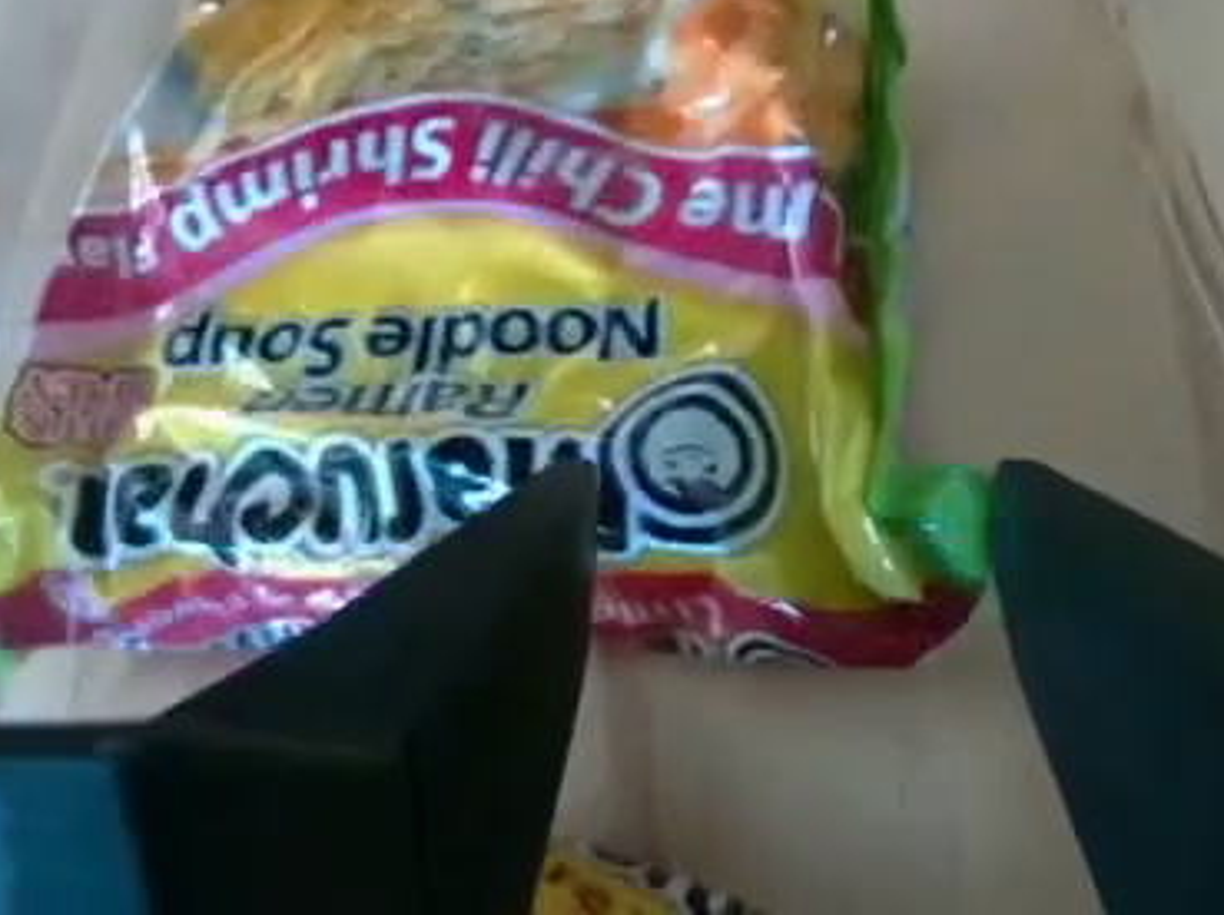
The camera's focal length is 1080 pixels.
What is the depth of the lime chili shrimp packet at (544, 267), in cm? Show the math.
True span ≈ 11.2 cm
Edges: (46, 291), (904, 251)
Span in pixels = √((904 - 46)² + (291 - 251)²) = 859 px
Depth = focal length · true span / span in pixels = 1080 · 11.2 / 859 = 14.1 cm
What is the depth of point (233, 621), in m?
0.128
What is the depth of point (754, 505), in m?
0.112
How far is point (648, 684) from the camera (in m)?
0.135
